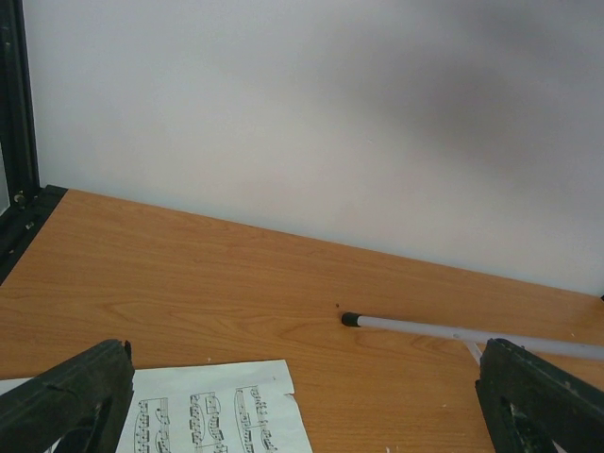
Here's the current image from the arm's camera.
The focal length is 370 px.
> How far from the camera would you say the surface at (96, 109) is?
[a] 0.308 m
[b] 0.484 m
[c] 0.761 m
[b]
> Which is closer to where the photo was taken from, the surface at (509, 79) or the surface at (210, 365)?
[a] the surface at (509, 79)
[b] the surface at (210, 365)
[b]
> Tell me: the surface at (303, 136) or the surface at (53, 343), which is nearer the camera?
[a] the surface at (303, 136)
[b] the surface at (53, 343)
[b]
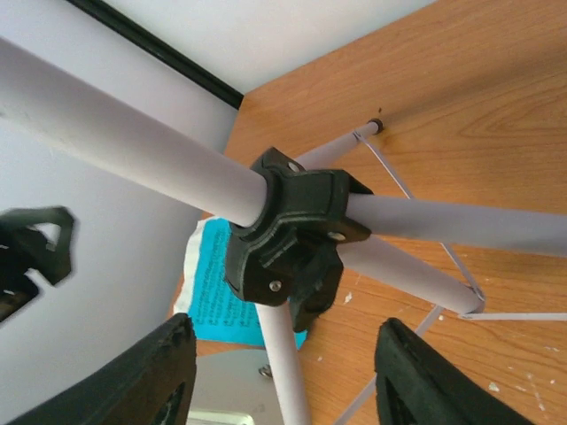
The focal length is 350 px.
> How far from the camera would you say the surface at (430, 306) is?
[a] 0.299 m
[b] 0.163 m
[a]
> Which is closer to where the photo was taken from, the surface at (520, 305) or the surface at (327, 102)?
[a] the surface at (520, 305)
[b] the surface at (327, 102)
[a]
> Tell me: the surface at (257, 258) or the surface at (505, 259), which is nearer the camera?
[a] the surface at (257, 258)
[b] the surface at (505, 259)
[a]
